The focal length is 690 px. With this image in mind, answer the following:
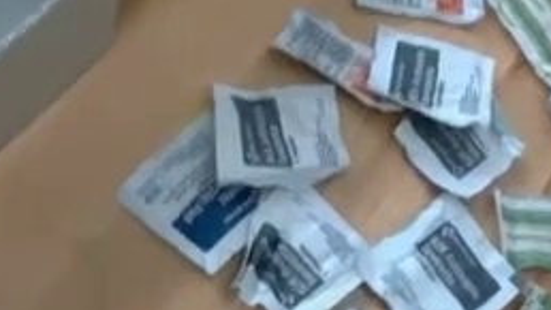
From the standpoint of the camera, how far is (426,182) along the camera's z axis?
0.293 m

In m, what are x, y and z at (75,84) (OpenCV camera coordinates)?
(-0.074, -0.025, 0.292)

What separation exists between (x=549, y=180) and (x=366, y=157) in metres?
0.087

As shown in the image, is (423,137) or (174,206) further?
(423,137)

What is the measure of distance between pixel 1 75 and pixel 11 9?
0.067m

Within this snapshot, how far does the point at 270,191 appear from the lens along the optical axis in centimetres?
27.8

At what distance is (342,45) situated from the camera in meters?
0.314

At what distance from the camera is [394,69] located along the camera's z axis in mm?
310

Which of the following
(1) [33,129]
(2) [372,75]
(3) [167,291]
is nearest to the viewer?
(3) [167,291]

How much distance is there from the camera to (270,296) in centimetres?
25.5

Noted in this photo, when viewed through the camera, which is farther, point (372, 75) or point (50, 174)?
point (372, 75)

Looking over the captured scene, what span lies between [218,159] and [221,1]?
8.1 cm

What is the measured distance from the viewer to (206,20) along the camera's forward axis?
312 mm

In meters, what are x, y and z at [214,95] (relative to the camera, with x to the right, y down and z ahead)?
(-0.022, -0.023, 0.288)

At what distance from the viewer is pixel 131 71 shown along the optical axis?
29.7cm

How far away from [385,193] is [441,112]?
0.044 m

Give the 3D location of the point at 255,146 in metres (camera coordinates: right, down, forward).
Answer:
(-0.007, -0.003, 0.280)

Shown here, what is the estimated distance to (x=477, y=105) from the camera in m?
0.300

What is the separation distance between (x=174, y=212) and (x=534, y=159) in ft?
0.527

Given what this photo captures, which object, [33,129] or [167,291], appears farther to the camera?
[33,129]

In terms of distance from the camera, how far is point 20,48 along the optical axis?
0.240 m

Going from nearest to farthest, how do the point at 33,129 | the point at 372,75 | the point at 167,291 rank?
the point at 167,291 → the point at 33,129 → the point at 372,75

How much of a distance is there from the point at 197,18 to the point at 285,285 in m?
0.121
